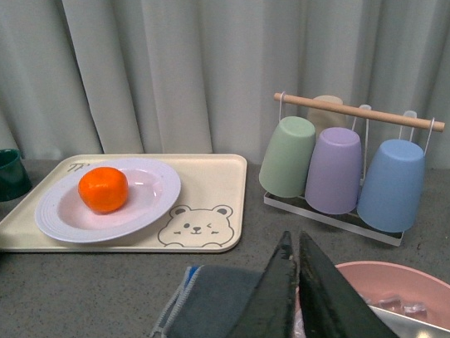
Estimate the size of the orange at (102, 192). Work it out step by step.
Real size ≈ 7.4 cm
Edge pixels: (102, 167), (102, 213)
Apparent size = 213 - 167 = 46 px
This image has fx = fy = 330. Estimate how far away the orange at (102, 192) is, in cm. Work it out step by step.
Depth = focal length * real size / apparent size = 330 * 7.4 / 46 = 53.1 cm
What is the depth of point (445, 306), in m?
0.303
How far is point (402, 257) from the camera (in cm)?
46.9
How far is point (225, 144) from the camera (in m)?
0.698
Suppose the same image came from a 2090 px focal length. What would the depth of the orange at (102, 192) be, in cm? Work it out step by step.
Depth = focal length * real size / apparent size = 2090 * 7.4 / 46 = 336.2 cm
